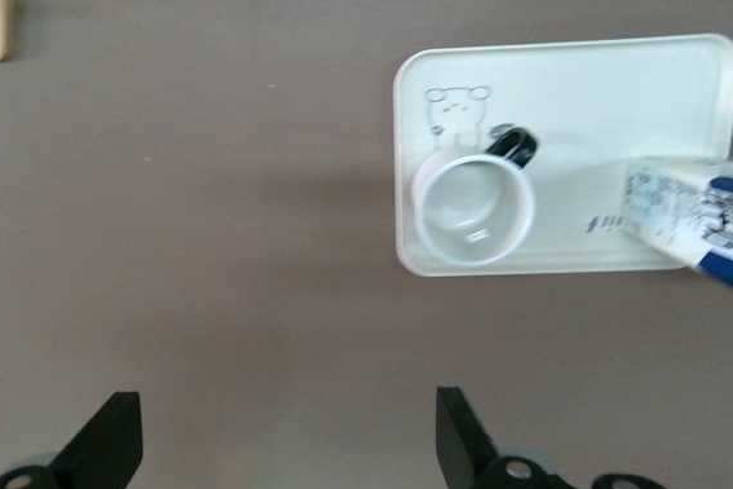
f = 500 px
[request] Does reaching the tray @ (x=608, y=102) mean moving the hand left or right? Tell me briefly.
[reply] Right!
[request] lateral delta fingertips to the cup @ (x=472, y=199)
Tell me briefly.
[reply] About 16 cm to the right.
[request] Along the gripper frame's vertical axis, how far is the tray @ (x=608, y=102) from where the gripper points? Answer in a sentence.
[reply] Move 14 cm up.
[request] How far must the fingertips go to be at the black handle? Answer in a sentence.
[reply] It measures 36 cm.
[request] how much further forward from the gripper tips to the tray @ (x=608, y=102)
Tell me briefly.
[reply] 31 cm from the fingertips.
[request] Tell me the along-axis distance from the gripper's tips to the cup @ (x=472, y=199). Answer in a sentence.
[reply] I'd say 33 cm.
